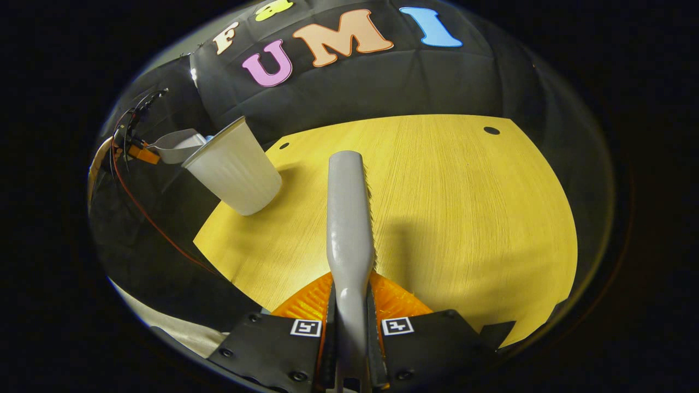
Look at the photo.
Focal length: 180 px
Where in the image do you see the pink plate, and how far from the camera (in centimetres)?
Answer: I can't tell, because I don't see any pink plate.
